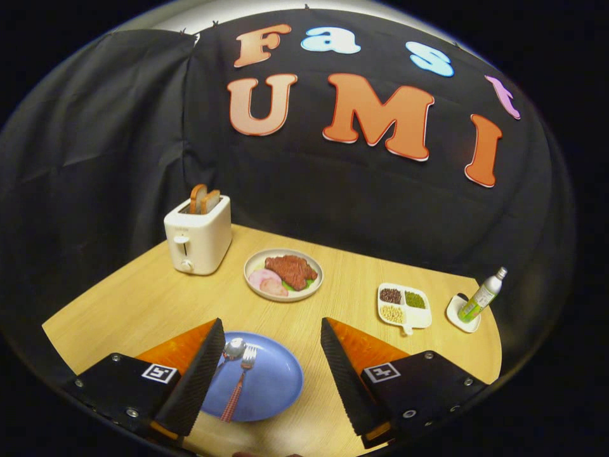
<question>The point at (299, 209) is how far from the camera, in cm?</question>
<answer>83.4 cm.</answer>
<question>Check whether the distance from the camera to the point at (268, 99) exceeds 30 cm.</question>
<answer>Yes.</answer>
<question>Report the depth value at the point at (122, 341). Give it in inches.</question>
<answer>8.8 in.</answer>
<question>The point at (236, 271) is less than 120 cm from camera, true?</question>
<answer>Yes.</answer>
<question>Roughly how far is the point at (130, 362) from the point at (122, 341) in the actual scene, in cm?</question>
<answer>36.5 cm.</answer>
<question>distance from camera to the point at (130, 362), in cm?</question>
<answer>4.9 cm.</answer>
